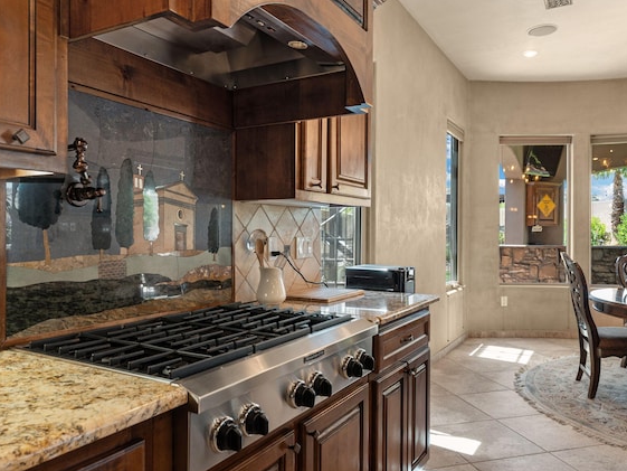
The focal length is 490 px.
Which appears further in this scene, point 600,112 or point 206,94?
point 600,112

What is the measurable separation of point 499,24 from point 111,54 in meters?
3.70

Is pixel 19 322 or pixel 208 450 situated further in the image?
pixel 19 322

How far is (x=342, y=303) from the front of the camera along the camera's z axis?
2289mm

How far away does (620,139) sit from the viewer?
569cm

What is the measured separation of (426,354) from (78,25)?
6.57 feet

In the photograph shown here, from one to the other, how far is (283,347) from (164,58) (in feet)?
3.78

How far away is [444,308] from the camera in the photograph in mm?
4914

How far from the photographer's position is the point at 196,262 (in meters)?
2.06

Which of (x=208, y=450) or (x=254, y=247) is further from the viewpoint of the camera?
(x=254, y=247)

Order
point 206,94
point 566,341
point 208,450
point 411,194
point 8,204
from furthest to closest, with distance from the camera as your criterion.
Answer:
point 566,341 → point 411,194 → point 206,94 → point 8,204 → point 208,450

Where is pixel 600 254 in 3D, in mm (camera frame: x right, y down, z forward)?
(3435, 227, 5791)

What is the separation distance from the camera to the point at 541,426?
311 centimetres

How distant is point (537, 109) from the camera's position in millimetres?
5820

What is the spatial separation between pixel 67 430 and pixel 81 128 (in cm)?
108

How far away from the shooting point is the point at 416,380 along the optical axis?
2.32 meters

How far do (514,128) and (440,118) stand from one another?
1.49 metres

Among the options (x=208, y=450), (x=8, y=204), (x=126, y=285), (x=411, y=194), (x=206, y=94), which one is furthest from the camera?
(x=411, y=194)

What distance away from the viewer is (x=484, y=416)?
3.28m

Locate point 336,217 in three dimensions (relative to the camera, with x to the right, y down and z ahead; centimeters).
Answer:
(17, -13, 349)

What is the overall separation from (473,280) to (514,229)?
798 millimetres

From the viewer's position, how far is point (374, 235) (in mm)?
3505

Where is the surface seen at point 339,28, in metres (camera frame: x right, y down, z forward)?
(0.09, -0.70, 1.67)
